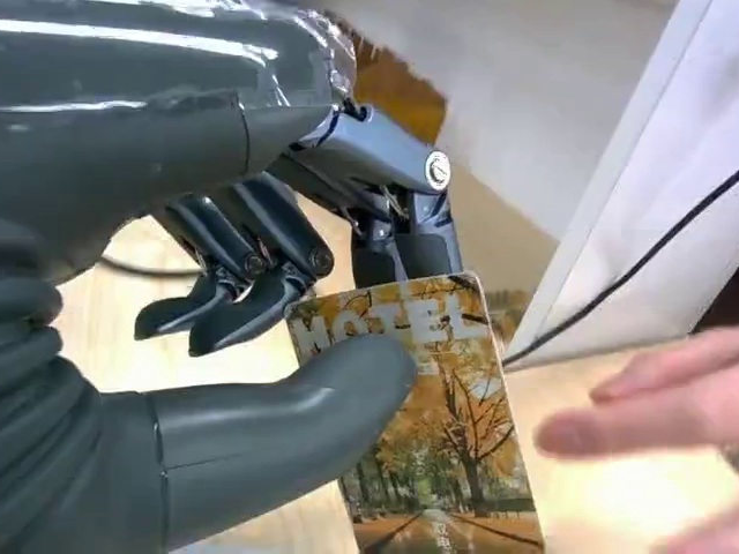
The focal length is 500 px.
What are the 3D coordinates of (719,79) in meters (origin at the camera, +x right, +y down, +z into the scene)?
(0.182, -0.103, 0.242)

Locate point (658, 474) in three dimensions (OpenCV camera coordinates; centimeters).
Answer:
(17.0, 11.6, 27.5)

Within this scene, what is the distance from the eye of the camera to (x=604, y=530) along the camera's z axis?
23.7 cm

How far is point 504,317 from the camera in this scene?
1.228 ft

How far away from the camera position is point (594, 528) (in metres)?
0.24

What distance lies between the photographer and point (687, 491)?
0.27m

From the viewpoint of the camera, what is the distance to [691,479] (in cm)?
27.6

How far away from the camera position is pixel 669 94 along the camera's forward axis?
0.774 feet

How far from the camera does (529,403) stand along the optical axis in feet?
1.00

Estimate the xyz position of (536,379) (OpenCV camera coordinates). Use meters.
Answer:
(0.112, 0.069, 0.324)

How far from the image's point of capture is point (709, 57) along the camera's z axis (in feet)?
0.76

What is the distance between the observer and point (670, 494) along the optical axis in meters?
0.26
